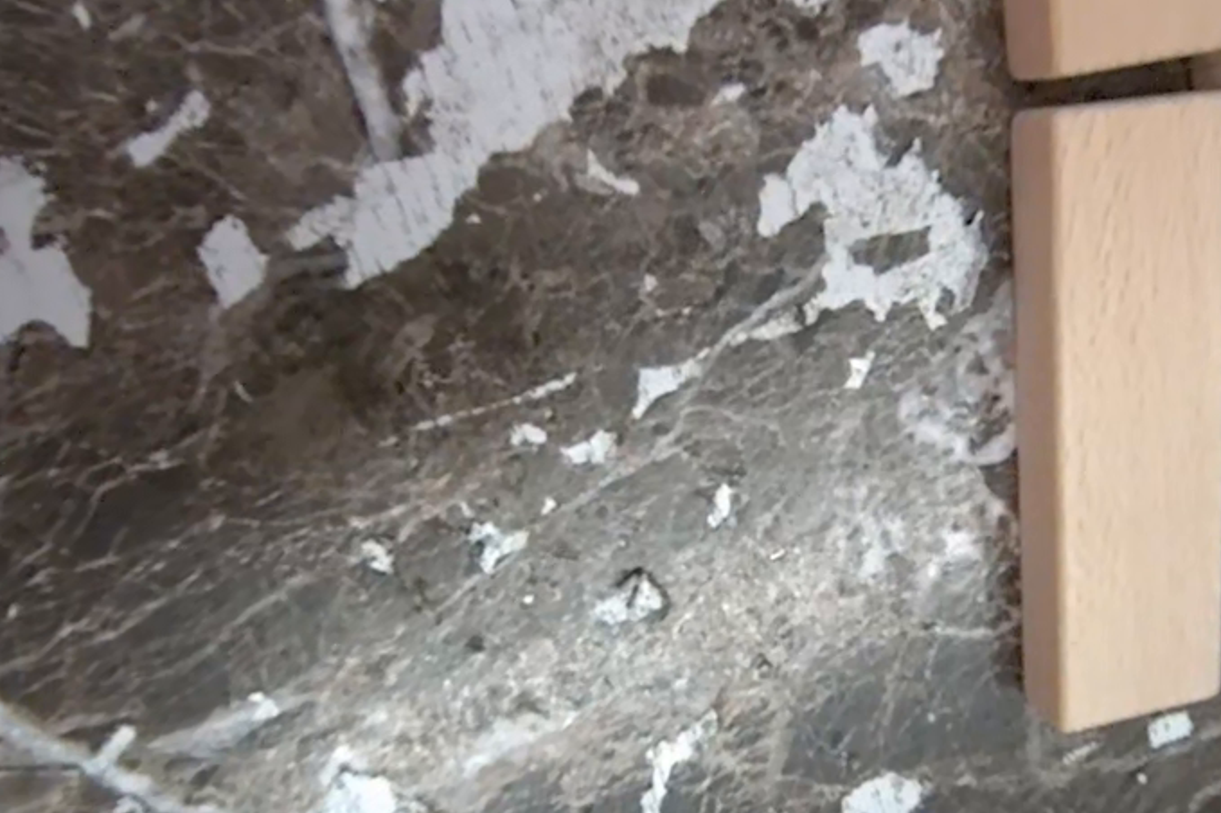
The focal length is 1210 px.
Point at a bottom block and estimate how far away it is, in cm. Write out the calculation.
Pixel: (1122, 173)
Opposite edges: (1122, 101), (1122, 718)
Span in pixels = 718 − 101 = 617 px
Actual span ≈ 8.8 cm
Depth = focal length × actual span ÷ span in pixels = 1210 × 8.8 ÷ 617 = 17.3 cm
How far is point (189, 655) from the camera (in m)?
0.17
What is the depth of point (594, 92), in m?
0.16
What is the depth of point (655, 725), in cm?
18.7
